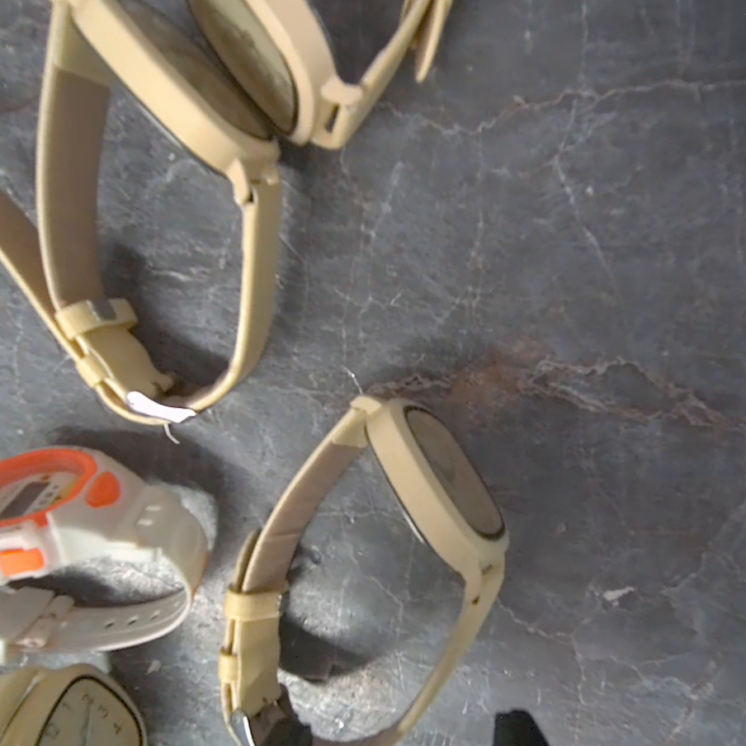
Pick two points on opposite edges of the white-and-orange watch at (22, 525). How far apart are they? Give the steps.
Physical size ≈ 4.0 cm
Edge pixels: (15, 456), (37, 651)
Apparent size = √((37 - 15)² + (651 - 456)²) = 196 px
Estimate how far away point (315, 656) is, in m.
0.134
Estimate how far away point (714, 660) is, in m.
0.129
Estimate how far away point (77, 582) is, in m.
0.134
